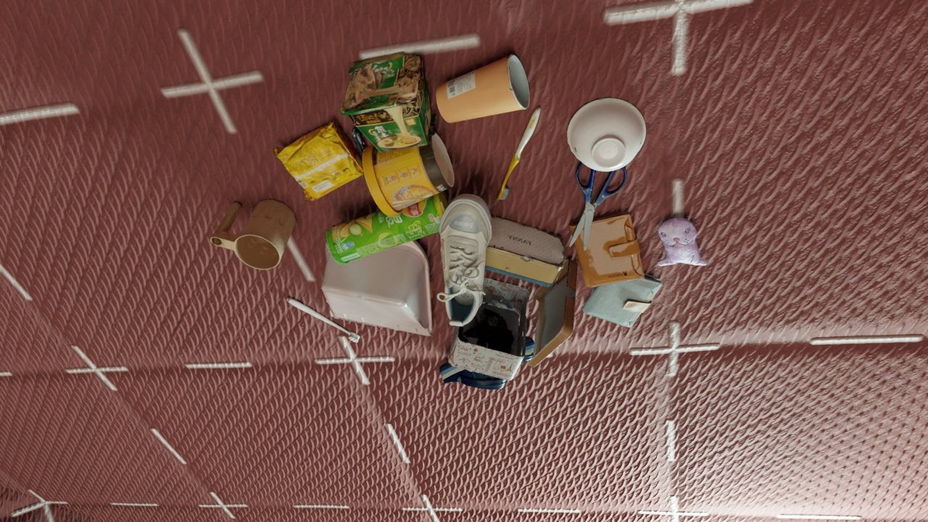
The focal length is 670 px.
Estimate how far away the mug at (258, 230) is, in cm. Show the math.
Edge pixels: (281, 201), (242, 263)
True size across the line of sight ~ 13.1 cm
Size in the image = sqrt((281 - 242)**2 + (263 - 201)**2) = 73 px
Distance from the camera = focal length * true size / size in the image = 670 * 13.1 / 73 = 120.2 cm
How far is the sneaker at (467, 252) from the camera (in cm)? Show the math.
Edge pixels: (465, 194), (462, 326)
True size across the line of sight ~ 21.8 cm
Size in the image = sqrt((465 - 462)**2 + (326 - 194)**2) = 132 px
Distance from the camera = focal length * true size / size in the image = 670 * 21.8 / 132 = 110.7 cm
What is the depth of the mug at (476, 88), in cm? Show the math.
Edge pixels: (439, 114), (527, 77)
True size across the line of sight ~ 13.8 cm
Size in the image = sqrt((527 - 439)**2 + (114 - 77)**2) = 95 px
Distance from the camera = focal length * true size / size in the image = 670 * 13.8 / 95 = 97.3 cm
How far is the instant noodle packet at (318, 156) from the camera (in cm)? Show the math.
Edge pixels: (291, 175), (351, 144)
True size across the line of sight ~ 11.3 cm
Size in the image = sqrt((351 - 291)**2 + (175 - 144)**2) = 68 px
Distance from the camera = focal length * true size / size in the image = 670 * 11.3 / 68 = 111.3 cm
